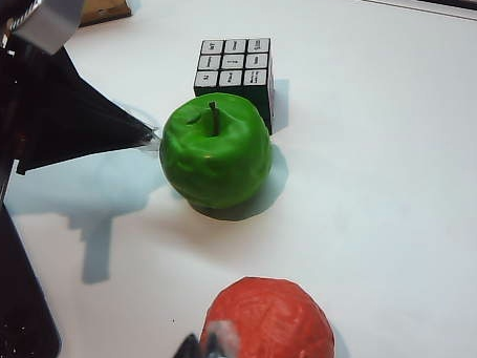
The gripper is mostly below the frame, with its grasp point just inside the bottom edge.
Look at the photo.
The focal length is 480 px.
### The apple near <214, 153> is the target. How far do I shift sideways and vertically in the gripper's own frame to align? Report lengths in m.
The sideways and vertical offset from the gripper's axis to the apple near <214, 153> is 0.018 m to the left and 0.077 m down.

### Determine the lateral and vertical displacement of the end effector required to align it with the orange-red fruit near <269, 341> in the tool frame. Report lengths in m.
The gripper should go 0.017 m to the right and 0.113 m down.

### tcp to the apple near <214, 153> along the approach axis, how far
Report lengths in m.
Around 0.200 m to go.

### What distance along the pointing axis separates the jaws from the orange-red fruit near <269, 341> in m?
Approximately 0.087 m.

